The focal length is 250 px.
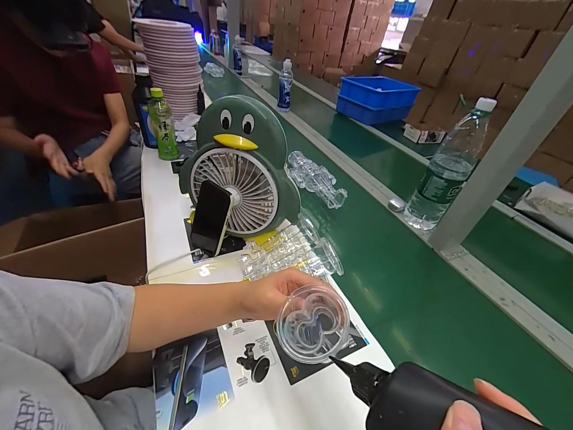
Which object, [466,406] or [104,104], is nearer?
[466,406]

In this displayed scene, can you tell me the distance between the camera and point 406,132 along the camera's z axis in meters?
1.202

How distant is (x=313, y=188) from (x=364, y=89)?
2.697 ft

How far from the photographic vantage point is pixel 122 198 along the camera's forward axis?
3.830 feet

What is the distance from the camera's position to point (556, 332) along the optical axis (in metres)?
0.485

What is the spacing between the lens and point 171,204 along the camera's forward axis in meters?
0.656

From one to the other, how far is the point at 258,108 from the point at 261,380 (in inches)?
16.56

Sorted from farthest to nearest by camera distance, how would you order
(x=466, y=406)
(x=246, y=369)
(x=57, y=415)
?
1. (x=246, y=369)
2. (x=57, y=415)
3. (x=466, y=406)

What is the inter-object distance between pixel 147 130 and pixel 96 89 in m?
0.450

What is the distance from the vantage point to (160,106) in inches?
27.82

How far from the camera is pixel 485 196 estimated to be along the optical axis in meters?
0.517

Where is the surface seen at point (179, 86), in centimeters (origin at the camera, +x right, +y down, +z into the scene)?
(-43.3, -52.2, 100.6)

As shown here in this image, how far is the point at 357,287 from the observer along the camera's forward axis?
2.911 ft

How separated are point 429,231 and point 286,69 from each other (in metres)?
0.963

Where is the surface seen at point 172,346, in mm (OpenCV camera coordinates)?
(-176, 203, 383)

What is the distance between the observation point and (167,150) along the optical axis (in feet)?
2.552

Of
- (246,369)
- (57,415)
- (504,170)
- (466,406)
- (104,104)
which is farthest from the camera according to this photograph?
(104,104)

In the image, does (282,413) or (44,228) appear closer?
(282,413)

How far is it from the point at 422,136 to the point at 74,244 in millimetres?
1386

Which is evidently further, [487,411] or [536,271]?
[536,271]

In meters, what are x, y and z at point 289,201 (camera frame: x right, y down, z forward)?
(0.006, -0.027, 0.490)

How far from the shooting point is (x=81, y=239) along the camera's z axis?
2.360 feet

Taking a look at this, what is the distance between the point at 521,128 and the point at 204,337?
0.645 meters
